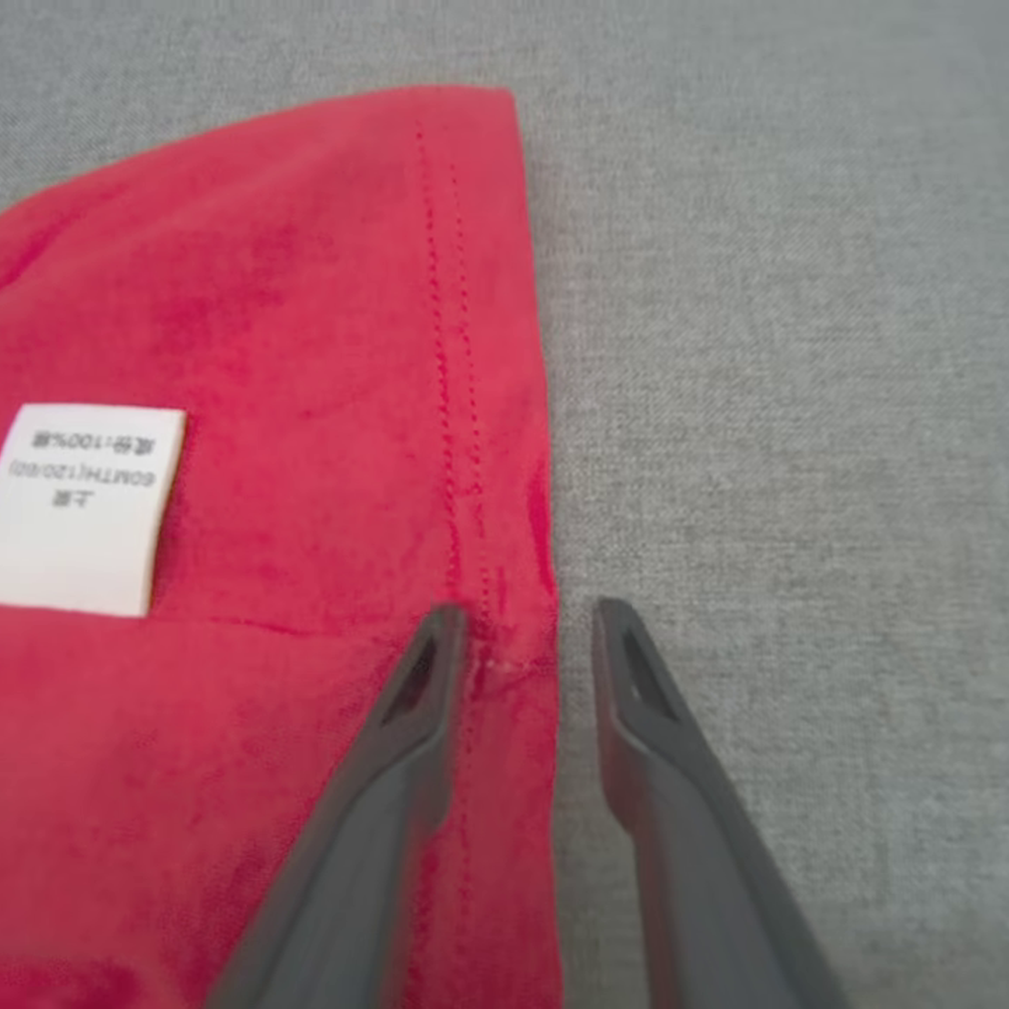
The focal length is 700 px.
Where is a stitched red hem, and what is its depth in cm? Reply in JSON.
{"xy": [506, 461], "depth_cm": 10.5}
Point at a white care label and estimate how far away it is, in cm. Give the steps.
Location: (70, 509)
Endpoints: (53, 609), (83, 404)
Size in pixels = sqrt((83 - 53)^2 + (609 - 404)^2) = 207 px
Physical size ≈ 3.2 cm
Distance = focal length * physical size / size in pixels = 700 * 3.2 / 207 = 10.8 cm
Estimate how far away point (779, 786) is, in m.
0.099
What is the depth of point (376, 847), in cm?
6.1
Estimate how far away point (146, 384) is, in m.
0.110
